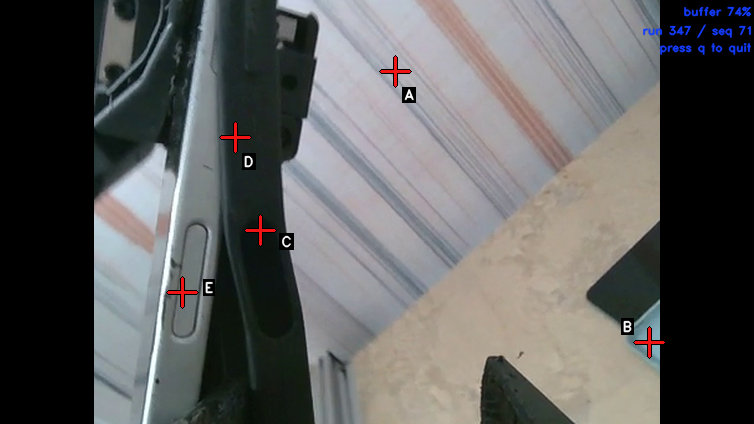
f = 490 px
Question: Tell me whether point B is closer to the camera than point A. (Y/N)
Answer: Y.

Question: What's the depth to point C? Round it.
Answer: ~8 centimeters.

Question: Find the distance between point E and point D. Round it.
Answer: ~3 centimeters.

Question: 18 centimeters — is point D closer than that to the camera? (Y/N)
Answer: Y.

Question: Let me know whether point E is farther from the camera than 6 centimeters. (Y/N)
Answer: Y.

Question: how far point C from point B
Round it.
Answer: ~41 centimeters.

